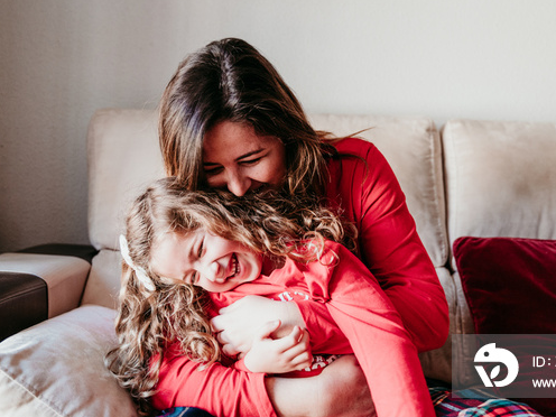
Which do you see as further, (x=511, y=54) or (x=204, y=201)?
(x=511, y=54)

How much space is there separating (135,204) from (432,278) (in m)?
0.64

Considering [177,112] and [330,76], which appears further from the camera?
[330,76]

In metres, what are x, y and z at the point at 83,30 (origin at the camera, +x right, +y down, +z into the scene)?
(-0.69, -0.63, 1.90)

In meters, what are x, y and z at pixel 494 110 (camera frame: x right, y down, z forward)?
(0.78, -0.35, 1.92)

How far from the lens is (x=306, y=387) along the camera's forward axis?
0.96 m

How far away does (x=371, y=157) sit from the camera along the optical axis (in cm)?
122

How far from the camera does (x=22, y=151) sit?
194cm

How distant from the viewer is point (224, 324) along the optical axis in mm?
1066

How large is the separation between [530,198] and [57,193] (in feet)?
5.23

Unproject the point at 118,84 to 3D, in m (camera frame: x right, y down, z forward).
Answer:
(-0.58, -0.45, 1.93)

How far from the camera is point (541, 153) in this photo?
164 cm

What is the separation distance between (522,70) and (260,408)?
155 centimetres

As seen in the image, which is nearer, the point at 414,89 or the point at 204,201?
the point at 204,201

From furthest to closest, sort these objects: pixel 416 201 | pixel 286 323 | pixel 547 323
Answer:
1. pixel 416 201
2. pixel 547 323
3. pixel 286 323

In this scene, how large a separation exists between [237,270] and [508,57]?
4.57 feet

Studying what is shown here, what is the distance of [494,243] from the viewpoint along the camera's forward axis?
145cm

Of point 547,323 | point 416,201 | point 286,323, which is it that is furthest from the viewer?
point 416,201

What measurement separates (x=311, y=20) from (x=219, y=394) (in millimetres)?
1368

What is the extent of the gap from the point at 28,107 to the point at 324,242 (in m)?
1.44

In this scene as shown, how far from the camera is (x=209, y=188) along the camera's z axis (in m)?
1.06

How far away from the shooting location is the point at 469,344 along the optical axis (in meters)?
1.43

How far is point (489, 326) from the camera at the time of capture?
136 cm
